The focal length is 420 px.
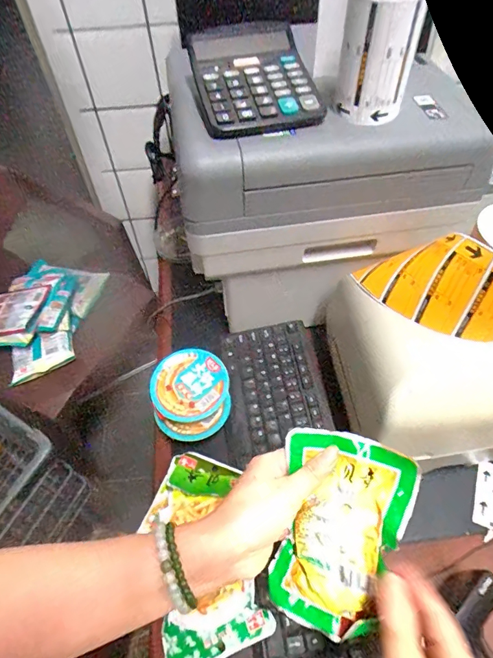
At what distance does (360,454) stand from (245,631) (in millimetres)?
228

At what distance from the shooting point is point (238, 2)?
67.8cm

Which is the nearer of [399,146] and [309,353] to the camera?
[399,146]

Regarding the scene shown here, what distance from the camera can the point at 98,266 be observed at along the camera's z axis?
51.31 inches

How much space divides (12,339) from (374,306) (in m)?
0.907

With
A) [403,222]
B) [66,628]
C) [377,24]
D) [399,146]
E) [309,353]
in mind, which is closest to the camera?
[66,628]

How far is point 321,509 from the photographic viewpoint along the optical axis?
323 millimetres

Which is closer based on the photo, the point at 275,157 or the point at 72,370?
the point at 275,157

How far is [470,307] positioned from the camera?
1.249 feet

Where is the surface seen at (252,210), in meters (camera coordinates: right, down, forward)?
(0.007, -0.122, 0.430)

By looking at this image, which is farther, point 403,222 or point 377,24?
point 403,222

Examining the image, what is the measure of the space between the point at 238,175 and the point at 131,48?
0.658 meters

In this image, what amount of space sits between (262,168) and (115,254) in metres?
0.989

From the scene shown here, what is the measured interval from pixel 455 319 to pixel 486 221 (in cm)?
9.1

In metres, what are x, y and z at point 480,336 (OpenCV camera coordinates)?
(0.224, 0.007, 0.401)

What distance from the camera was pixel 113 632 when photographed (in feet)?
0.889

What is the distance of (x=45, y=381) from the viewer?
3.268ft

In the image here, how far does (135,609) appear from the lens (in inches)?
10.68

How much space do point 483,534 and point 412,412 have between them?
0.665 ft

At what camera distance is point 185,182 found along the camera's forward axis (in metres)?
0.414

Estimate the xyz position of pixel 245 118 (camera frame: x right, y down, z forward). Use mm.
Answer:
(-1, -200, 398)

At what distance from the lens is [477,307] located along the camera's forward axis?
1.239 ft

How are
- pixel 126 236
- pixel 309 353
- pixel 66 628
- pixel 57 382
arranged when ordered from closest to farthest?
1. pixel 66 628
2. pixel 309 353
3. pixel 57 382
4. pixel 126 236
